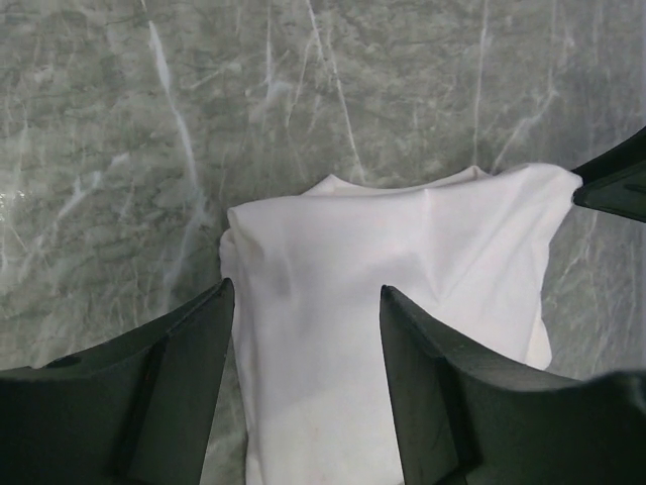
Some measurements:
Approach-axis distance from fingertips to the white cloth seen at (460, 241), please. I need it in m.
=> 0.104
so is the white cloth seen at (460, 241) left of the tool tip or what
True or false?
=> False.
